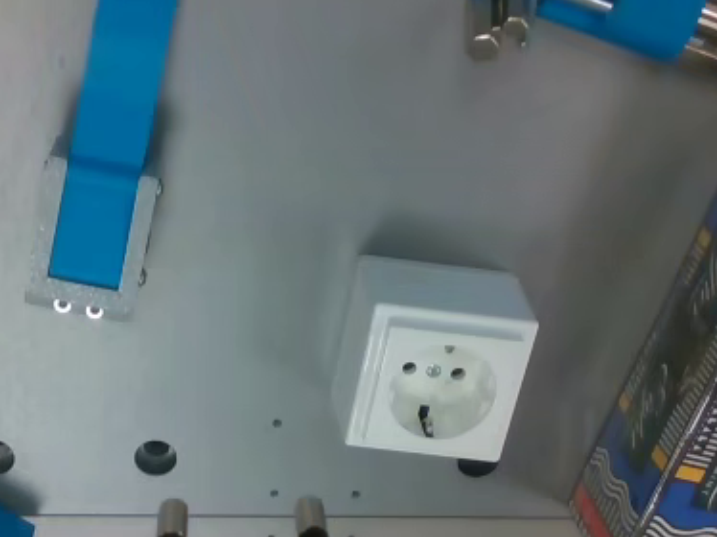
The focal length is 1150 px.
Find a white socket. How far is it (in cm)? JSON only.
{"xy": [438, 336], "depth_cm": 42.0}
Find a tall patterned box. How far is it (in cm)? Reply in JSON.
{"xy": [702, 470], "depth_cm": 43.4}
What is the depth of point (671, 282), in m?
0.47
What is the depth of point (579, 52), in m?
0.42
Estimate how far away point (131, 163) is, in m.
0.40
